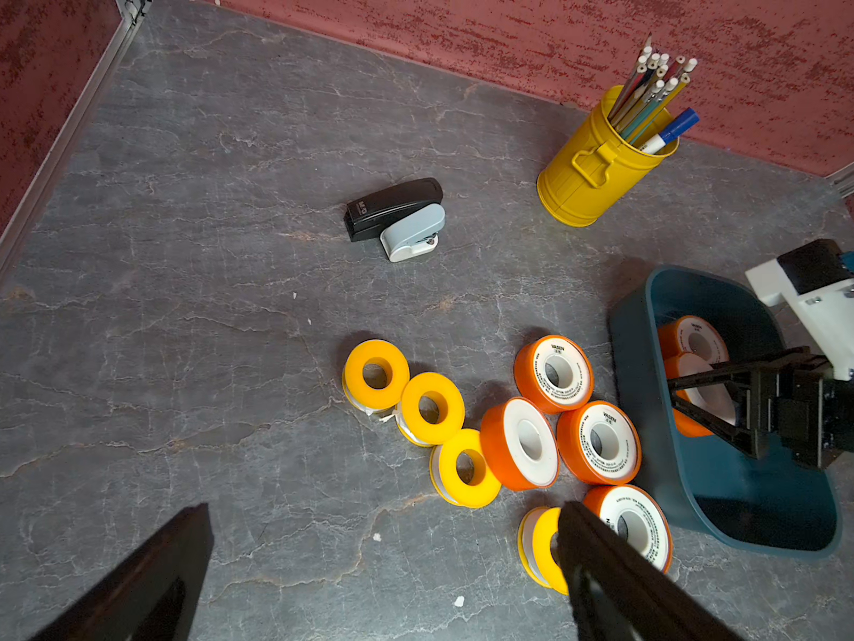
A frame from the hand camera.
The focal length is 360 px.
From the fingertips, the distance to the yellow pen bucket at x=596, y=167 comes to 16.7 in.
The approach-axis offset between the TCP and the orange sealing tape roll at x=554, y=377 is 9.8 in.
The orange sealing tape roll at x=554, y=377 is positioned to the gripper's right.
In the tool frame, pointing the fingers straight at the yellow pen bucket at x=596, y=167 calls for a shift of 9.2 in right and 1.9 in up.
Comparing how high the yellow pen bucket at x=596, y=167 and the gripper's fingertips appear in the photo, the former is higher.
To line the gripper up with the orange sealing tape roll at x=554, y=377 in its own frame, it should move 7.2 in right and 5.3 in down.
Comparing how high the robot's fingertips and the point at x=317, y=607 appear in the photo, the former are higher.
